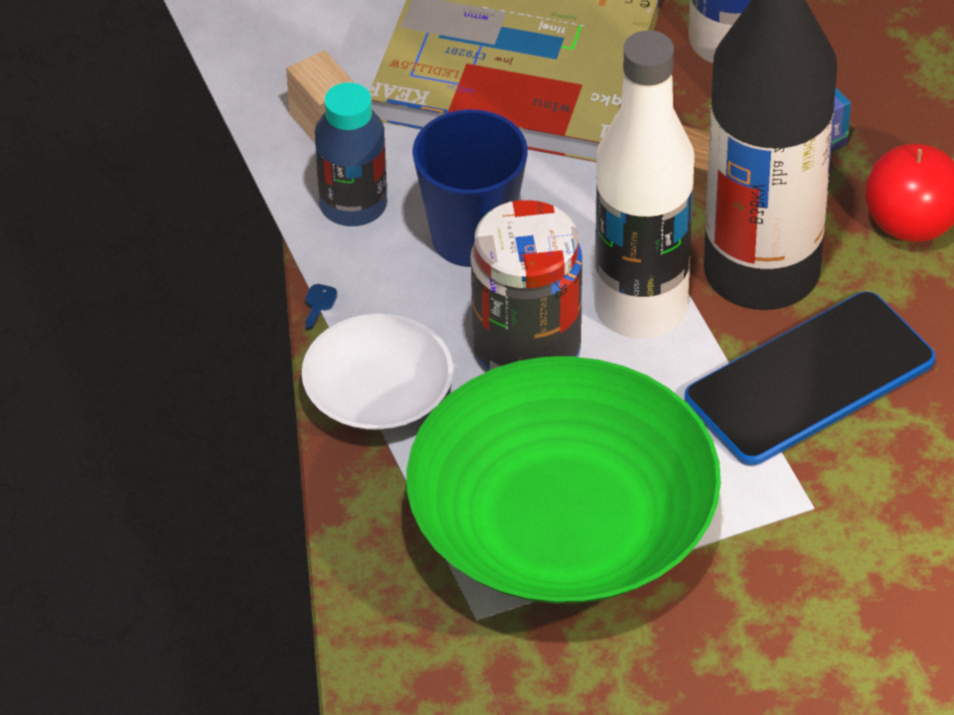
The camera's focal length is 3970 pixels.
<question>Check whether the distance from the camera to the bottle at x=351, y=157 is below 300 centimetres.</question>
<answer>Yes.</answer>
<question>Would the bowl at x=377, y=371 be farther from the viewpoint than the surface at x=242, y=176?</question>
<answer>No.</answer>
<question>Give me the depth of the surface at x=379, y=683. (Unit: cm) Write numbers in words.</question>
<answer>Two hundred thirty-six centimetres.</answer>
<question>distance camera the phone at x=809, y=377
(Unit: cm) Write numbers in words.</question>
<answer>Two hundred fifty centimetres.</answer>
<question>Estimate the true distance between the bowl at x=377, y=371 and the phone at x=809, y=377. (Unit: cm) Write numbers in words.</question>
<answer>Twenty-seven centimetres.</answer>
<question>camera to the surface at x=605, y=413 distance pls
(Unit: cm) Write numbers in words.</question>
<answer>Two hundred forty-seven centimetres.</answer>
<question>Estimate, in the real 3D scene, the distance from the surface at x=379, y=683 to the bottle at x=351, y=157. (Unit: cm) Write numbers in words.</question>
<answer>Thirty-seven centimetres.</answer>
<question>what depth is the surface at x=341, y=155 at
(Unit: cm) Write numbers in words.</question>
<answer>Two hundred fifty-five centimetres.</answer>
